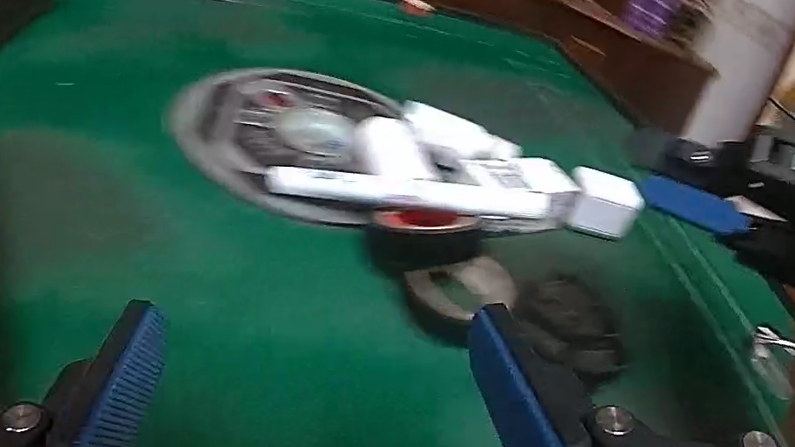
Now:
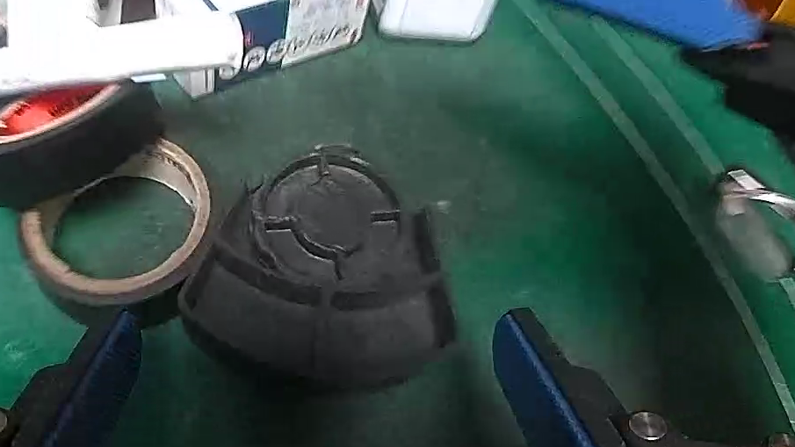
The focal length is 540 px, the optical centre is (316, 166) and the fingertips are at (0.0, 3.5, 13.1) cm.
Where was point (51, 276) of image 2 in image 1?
[437, 309]
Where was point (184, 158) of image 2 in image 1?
[496, 268]
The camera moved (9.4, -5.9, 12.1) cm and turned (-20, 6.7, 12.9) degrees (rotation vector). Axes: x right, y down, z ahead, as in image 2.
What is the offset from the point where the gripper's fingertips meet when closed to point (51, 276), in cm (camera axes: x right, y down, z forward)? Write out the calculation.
In image 1: (437, 309)
Lens distortion: too large to triangulate
Depth ~ 12.2 cm
Right of the camera ~ -6.7 cm
Down from the camera ~ 2.7 cm
Offset = (right, down, depth) - fingertips = (-6.7, 2.7, 12.2) - (0.0, 3.5, 13.1) = (-6.7, -0.8, -0.9) cm
Would the fingertips close on that exact spot? no
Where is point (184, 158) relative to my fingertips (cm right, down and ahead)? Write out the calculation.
In image 1: (496, 268)
Lens distortion: small
Corrected for the turn = (496, 268) rotated by (20, -6.7, -12.9) degrees = (426, 44)
Disparity in x = 426 - 184 = 242 px
Pixels from centre = 426 - 316 = 110 px
Depth = (focal length * move right - pixels from centre * move ahead) / disparity = (540 * 9.4 - 110 * 12.1) / 242 = (5076 - 1331) / 242 = 3745 / 242 = 15.5 cm
Right of the camera = (x - centre x) * depth / focal length = (184 - 316) * 15.5 / 540 = -3.8 cm
Down from the camera = (y - centre y) * depth / focal length = (158 - 166) * 15.5 / 540 = -0.2 cm
Offset = (right, down, depth) - fingertips = (-3.8, -0.2, 15.5) - (0.0, 3.5, 13.1) = (-3.8, -3.7, 2.4) cm
Would the fingertips close on that exact spot? no
